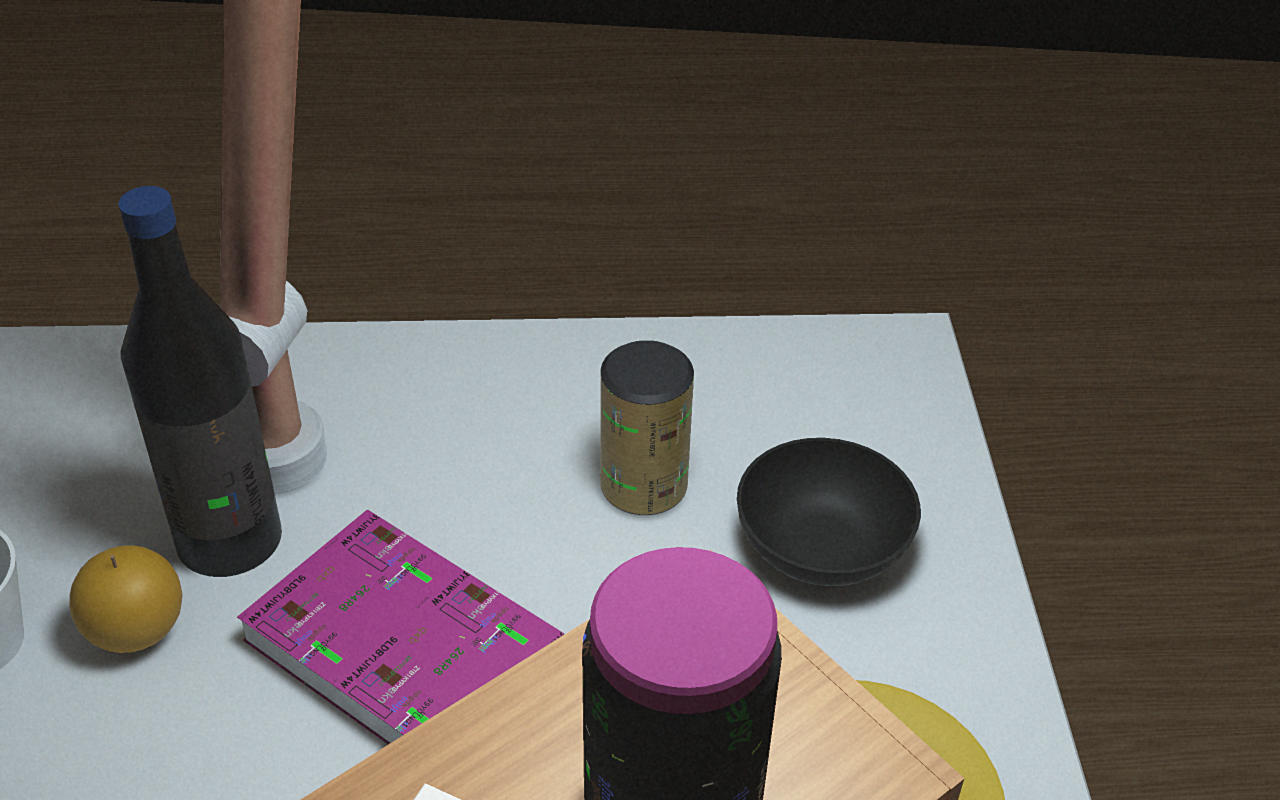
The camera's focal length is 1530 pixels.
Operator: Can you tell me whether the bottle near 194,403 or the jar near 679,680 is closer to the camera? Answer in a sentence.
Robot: The jar is in front.
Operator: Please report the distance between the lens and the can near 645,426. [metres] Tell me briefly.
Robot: Estimated at 1.07 m.
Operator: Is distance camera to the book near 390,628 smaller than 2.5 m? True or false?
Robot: True.
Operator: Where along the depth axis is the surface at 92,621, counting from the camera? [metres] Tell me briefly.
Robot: Approximately 1.00 m.
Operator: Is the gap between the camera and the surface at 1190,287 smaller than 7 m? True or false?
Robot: True.
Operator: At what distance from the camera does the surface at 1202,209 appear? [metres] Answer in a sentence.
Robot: The surface at 1202,209 sits about 2.88 m away.
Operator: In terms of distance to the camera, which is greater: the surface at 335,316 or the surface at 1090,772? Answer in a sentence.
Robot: The surface at 335,316, it's more distant.
